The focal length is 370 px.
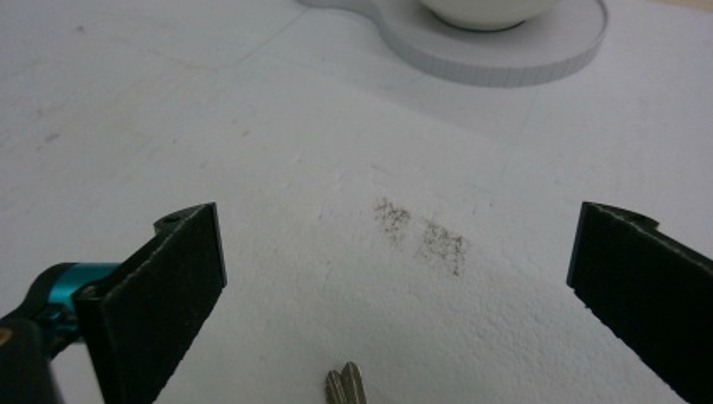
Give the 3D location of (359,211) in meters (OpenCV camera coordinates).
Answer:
(0.002, 0.004, 0.188)

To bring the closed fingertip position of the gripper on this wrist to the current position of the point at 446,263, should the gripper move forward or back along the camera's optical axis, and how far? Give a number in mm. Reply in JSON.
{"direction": "forward", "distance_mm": 55}

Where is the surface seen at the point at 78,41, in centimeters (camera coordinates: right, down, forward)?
(-23.3, -13.6, 30.5)

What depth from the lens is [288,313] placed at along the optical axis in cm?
15.8

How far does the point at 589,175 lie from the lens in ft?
0.640

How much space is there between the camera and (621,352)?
141mm

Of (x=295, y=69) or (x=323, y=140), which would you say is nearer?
(x=323, y=140)

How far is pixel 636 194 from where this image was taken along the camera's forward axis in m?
0.186

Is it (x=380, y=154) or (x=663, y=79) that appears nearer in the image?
(x=380, y=154)

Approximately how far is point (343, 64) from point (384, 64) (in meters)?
0.029

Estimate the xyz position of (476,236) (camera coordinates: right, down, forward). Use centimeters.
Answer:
(5.8, 1.6, 17.5)

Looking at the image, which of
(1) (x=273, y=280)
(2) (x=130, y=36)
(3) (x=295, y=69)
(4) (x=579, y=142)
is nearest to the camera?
(1) (x=273, y=280)

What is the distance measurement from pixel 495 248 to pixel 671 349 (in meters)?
0.105

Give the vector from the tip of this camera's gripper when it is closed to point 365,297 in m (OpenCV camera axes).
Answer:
(-0.004, 0.033, 0.048)

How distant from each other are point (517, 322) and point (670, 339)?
0.287 ft

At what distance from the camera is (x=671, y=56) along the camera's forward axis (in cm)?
25.5

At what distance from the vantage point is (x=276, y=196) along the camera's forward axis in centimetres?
19.7

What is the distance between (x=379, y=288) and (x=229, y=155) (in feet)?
0.395

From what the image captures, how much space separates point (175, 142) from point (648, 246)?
0.233 meters

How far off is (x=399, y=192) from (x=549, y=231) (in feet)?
0.246

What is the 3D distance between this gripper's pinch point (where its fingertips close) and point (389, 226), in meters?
0.070

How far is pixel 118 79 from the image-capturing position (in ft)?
0.880

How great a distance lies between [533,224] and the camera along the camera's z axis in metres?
0.178

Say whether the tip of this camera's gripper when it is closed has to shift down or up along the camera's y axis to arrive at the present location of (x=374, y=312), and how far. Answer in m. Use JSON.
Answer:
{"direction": "down", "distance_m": 0.039}

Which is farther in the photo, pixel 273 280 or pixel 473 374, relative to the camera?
pixel 273 280

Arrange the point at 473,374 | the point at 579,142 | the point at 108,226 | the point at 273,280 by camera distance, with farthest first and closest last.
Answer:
1. the point at 579,142
2. the point at 108,226
3. the point at 273,280
4. the point at 473,374

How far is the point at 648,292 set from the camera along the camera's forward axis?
0.071 m
